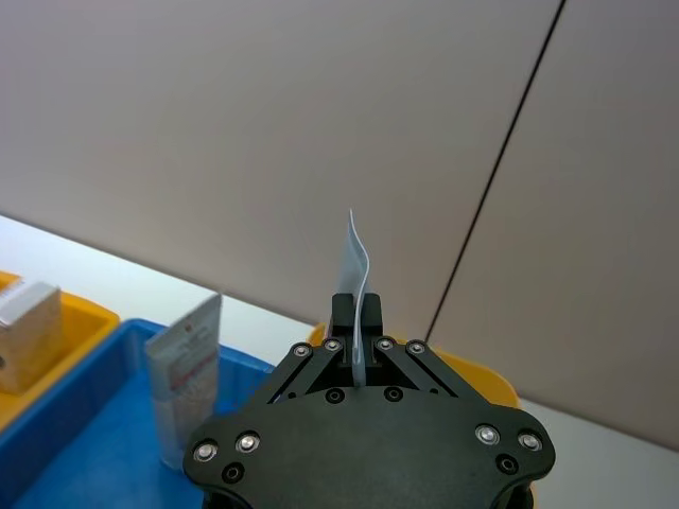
Operator: Camera-to-point at 139,492 range? Answer in centimetres. Answer in a sentence.
Robot: The distance from the camera to the point at 139,492 comes out to 34.8 cm.
Operator: What is the depth value of the point at 180,312? Answer in centimetres. Answer in a sentence.
Robot: Looking through the camera, the point at 180,312 is about 54.2 cm away.
Operator: For this image, determine the depth of the point at 321,200. Answer in centimetres. Answer in a sentence.
Robot: The distance from the camera to the point at 321,200 comes out to 49.0 cm.
Operator: Is it the case that the point at 455,180 lies farther from the camera than the point at 309,246?
Robot: No.
Operator: camera to the point at 419,375 distance pls
Answer in centimetres. Answer in a sentence.
Robot: The point at 419,375 is at a depth of 14.1 cm.
Operator: Please verify whether the lens is less than 30 cm from the point at 606,157.
Robot: No.
Operator: Say how far the point at 419,375 is from the point at 455,180. Answer in centimetres. Answer in a sentence.
Robot: In the real scene, the point at 419,375 and the point at 455,180 are separated by 33.1 cm, point to point.
Operator: Next, the distance between the point at 606,157 and the point at 139,492. Answer in centimetres. Answer in a sentence.
Robot: In the real scene, the point at 606,157 and the point at 139,492 are separated by 51.1 cm, point to point.
